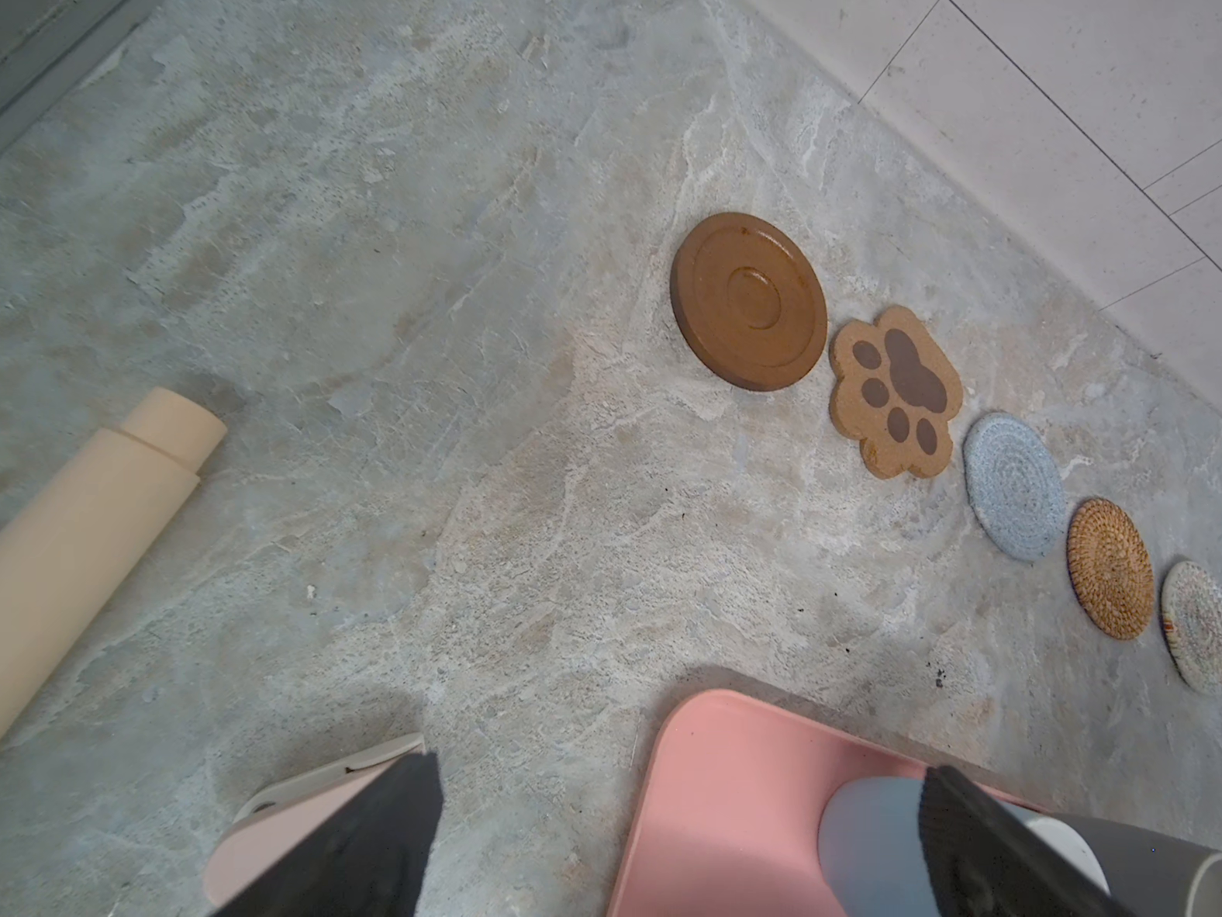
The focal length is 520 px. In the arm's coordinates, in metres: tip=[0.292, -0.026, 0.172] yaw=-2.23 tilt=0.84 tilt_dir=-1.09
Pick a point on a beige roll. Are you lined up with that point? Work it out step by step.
Beige roll: pixel (119, 504)
Where the gripper would land if it went straight down: (538, 683)
Error right in the image ≈ -0.147 m
Error up in the image ≈ 0.062 m
Image right, in the arm's axes = (cos(yaw), sin(yaw)) = (cos(-2.23), sin(-2.23)) = (-0.612, -0.790)
Image up, in the arm's axes = (-sin(yaw), cos(yaw)) = (0.790, -0.612)
Move = error right × image right + error up × image up = -0.147 × (-0.612, -0.790) + 0.062 × (0.790, -0.612) = (0.139, 0.078) m
Goal = tip + move = (0.292, -0.026) + (0.139, 0.078) = (0.431, 0.052) m
Distance to move = √(0.139² + 0.078²) = 0.159 m
Lined up (within 0.02 m)? 0.159 ≥ 0.02, so no
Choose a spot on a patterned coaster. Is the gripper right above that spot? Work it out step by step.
Patterned coaster: pixel (1013, 482)
Where the gripper would land if it went straight down: (538, 683)
Error right in the image ≈ 0.348 m
Error up in the image ≈ 0.120 m
Image right, in the arm's axes = (cos(yaw), sin(yaw)) = (cos(-2.23), sin(-2.23)) = (-0.612, -0.790)
Image up, in the arm's axes = (-sin(yaw), cos(yaw)) = (0.790, -0.612)
Move = error right × image right + error up × image up = 0.348 × (-0.612, -0.790) + 0.120 × (0.790, -0.612) = (-0.118, -0.348) m
Goal = tip + move = (0.292, -0.026) + (-0.118, -0.348) = (0.174, -0.374) m
Distance to move = √((-0.118)² + (-0.348)²) = 0.367 m
Lined up (within 0.02 m)? 0.367 ≥ 0.02, so no
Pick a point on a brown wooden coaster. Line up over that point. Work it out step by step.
Brown wooden coaster: pixel (744, 288)
Where the gripper would land if it went straight down: (538, 683)
Error right in the image ≈ 0.112 m
Error up in the image ≈ 0.217 m
Image right, in the arm's axes = (cos(yaw), sin(yaw)) = (cos(-2.23), sin(-2.23)) = (-0.612, -0.790)
Image up, in the arm's axes = (-sin(yaw), cos(yaw)) = (0.790, -0.612)
Move = error right × image right + error up × image up = 0.112 × (-0.612, -0.790) + 0.217 × (0.790, -0.612) = (0.103, -0.221) m
Goal = tip + move = (0.292, -0.026) + (0.103, -0.221) = (0.395, -0.247) m
Distance to move = √(0.103² + (-0.221)²) = 0.244 m
Lined up before the move (within 0.02 m)? 0.244 ≥ 0.02, so no
